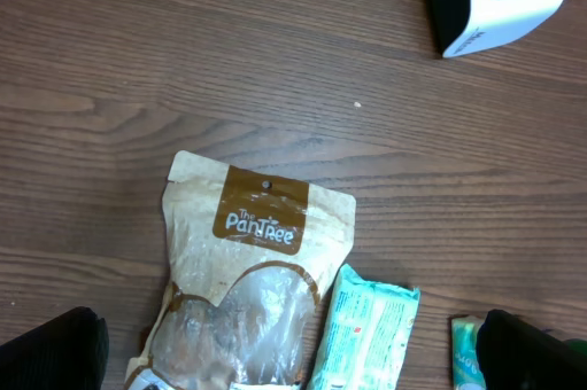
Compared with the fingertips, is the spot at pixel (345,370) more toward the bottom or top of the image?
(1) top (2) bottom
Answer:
(2) bottom
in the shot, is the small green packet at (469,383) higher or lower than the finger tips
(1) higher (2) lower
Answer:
(2) lower
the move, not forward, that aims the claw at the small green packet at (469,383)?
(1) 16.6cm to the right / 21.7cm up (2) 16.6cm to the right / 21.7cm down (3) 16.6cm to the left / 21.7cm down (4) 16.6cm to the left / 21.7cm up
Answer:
(2) 16.6cm to the right / 21.7cm down
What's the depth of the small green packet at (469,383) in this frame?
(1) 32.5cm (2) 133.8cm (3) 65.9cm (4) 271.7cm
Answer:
(1) 32.5cm
